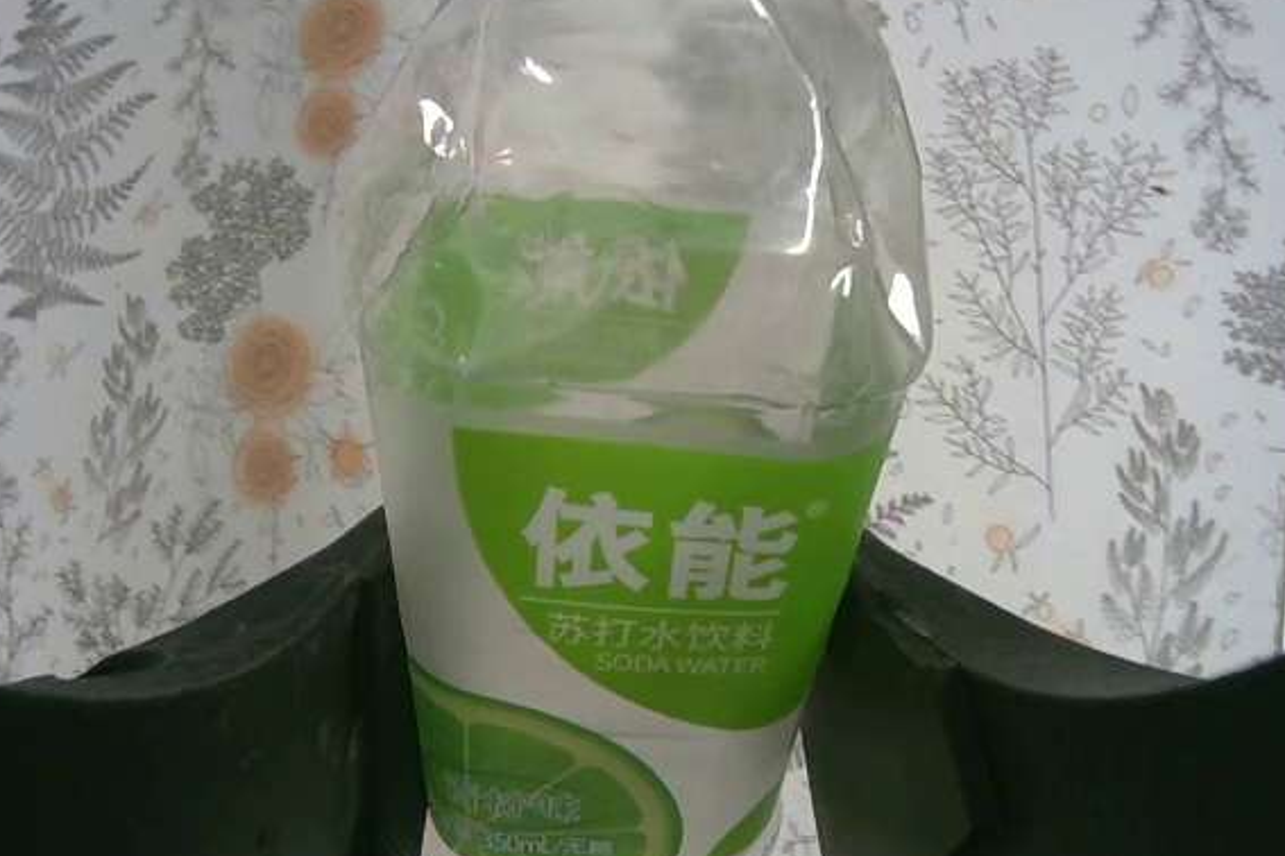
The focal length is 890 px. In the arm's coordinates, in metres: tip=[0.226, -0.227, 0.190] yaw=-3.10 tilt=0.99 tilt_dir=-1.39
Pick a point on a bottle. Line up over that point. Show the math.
Bottle: at (599, 558)
Going straight down, the gripper lands at: (615, 496)
Gap right in the picture ≈ 0.012 m
Gap up in the picture ≈ -0.005 m
Picture right, in the arm's axes = (cos(yaw), sin(yaw)) = (cos(-3.10), sin(-3.10)) = (-0.999, -0.042)
Picture up, in the arm's axes = (-sin(yaw), cos(yaw)) = (0.042, -0.999)
Move = gap right × picture right + gap up × picture up = 0.012 × (-0.999, -0.042) + (-0.005) × (0.042, -0.999) = (-0.012, 0.004) m
New position = tip + move = (0.226, -0.227) + (-0.012, 0.004) = (0.214, -0.223) m
Distance to move = √((-0.012)² + 0.004²) = 0.013 m
Lined up before the move (within 0.02 m)? 0.013 < 0.02, so yes
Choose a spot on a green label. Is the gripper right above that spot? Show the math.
Green label: at (685, 574)
Going straight down, the gripper lands at: (615, 496)
Gap right in the picture ≈ 0.020 m
Gap up in the picture ≈ -0.007 m
Picture right, in the arm's axes = (cos(yaw), sin(yaw)) = (cos(-3.10), sin(-3.10)) = (-0.999, -0.042)
Picture up, in the arm's axes = (-sin(yaw), cos(yaw)) = (0.042, -0.999)
Move = gap right × picture right + gap up × picture up = 0.020 × (-0.999, -0.042) + (-0.007) × (0.042, -0.999) = (-0.020, 0.006) m
New position = tip + move = (0.226, -0.227) + (-0.020, 0.006) = (0.206, -0.221) m
Distance to move = √((-0.020)² + 0.006²) = 0.021 m
Lined up (within 0.02 m)? 0.021 ≥ 0.02, so no
